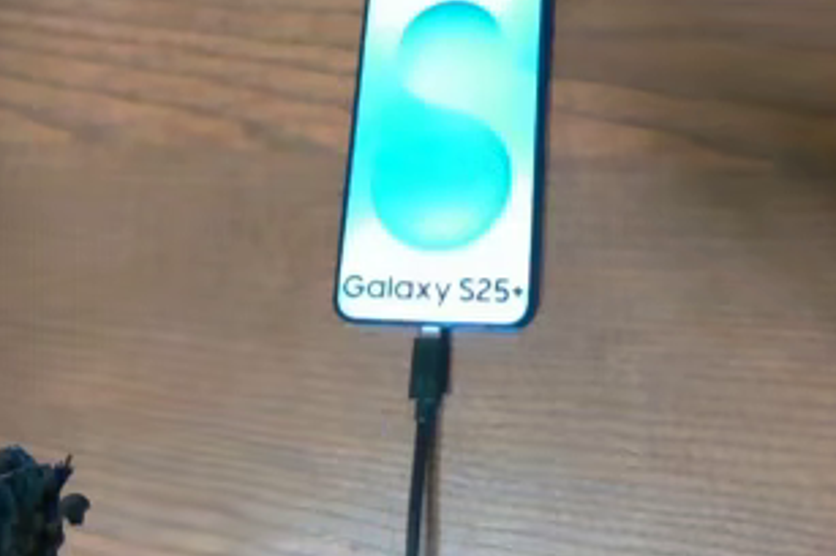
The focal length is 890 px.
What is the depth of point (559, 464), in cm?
30.7
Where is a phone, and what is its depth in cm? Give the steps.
Location: (447, 153)
Edges: (354, 124), (542, 133)
Span in pixels = sqrt((542 - 354)^2 + (133 - 124)^2) = 188 px
Real span ≈ 7.4 cm
Depth = focal length * real span / span in pixels = 890 * 7.4 / 188 = 35.0 cm
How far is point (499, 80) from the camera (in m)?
0.344
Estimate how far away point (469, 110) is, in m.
0.343
